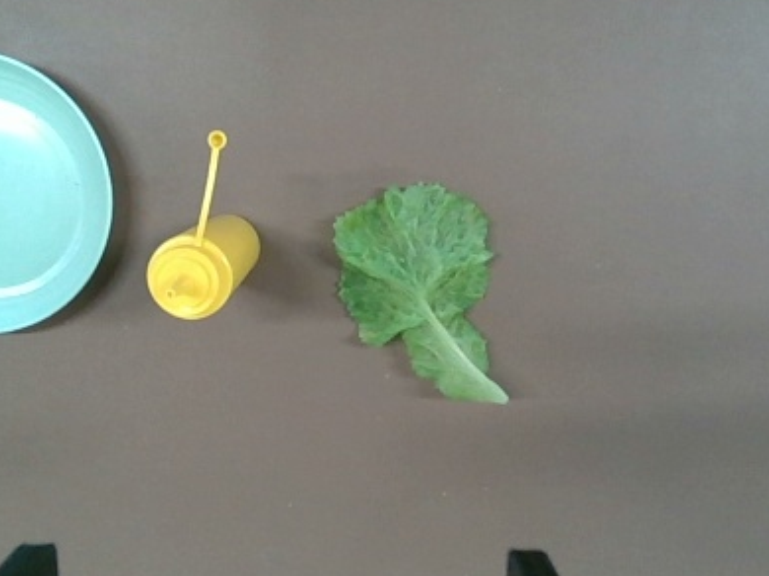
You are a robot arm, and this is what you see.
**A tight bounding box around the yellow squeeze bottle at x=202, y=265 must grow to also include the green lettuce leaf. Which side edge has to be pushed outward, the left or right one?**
right

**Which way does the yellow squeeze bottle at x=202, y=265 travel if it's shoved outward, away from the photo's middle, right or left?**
left

